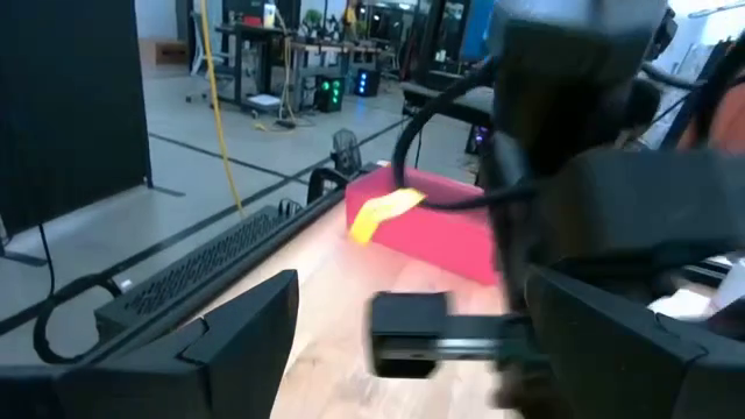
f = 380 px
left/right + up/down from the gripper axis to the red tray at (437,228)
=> right: 71 mm / down: 138 mm
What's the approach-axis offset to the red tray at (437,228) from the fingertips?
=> about 376 mm
